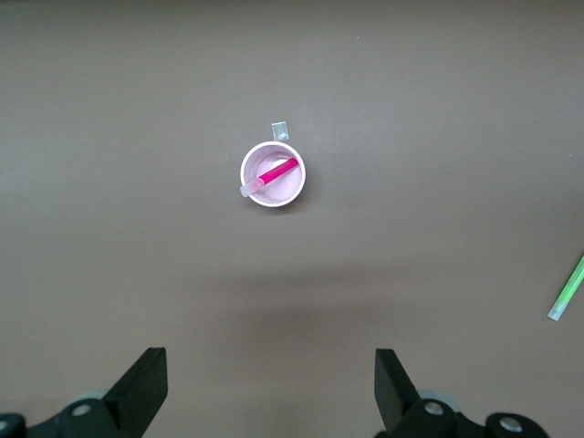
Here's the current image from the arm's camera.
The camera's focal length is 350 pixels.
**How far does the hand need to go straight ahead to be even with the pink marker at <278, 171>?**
For the fingertips to be even with the pink marker at <278, 171>, the arm must advance 14.6 in.

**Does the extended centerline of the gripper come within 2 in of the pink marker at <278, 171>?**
No.

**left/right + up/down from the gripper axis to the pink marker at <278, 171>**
In the gripper frame, pointing the fingers straight at the pink marker at <278, 171> calls for a shift of 0.6 in left and 4.2 in up.

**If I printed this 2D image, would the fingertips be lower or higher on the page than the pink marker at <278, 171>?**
In the 2D image, the fingertips appear lower than the pink marker at <278, 171>.

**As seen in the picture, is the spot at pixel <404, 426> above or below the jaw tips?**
In the picture, the spot at pixel <404, 426> is below the jaw tips.

